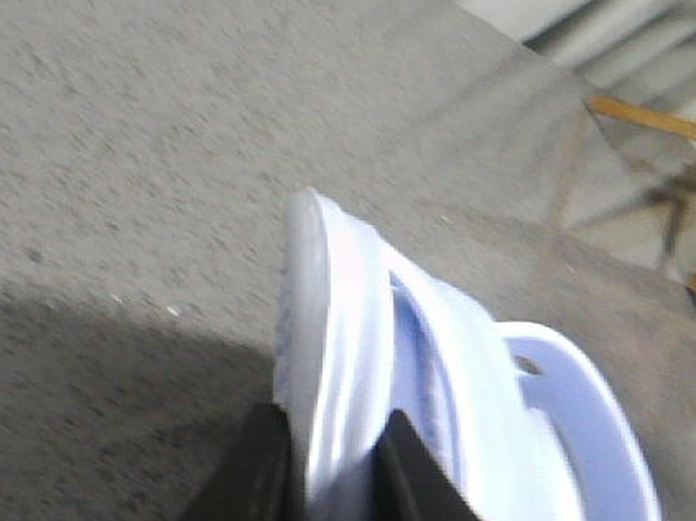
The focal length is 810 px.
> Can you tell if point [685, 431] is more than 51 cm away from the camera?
Yes.
